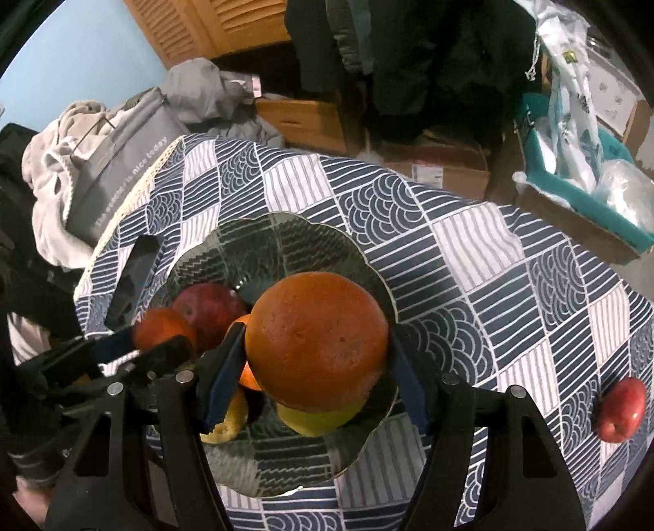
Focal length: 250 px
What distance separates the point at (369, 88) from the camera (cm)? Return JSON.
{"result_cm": 41.7}
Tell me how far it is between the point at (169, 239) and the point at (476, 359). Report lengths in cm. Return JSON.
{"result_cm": 38.6}
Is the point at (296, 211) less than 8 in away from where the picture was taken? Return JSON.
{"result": false}
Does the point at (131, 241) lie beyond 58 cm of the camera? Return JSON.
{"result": false}
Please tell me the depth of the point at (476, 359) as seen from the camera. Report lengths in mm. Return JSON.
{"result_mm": 148}
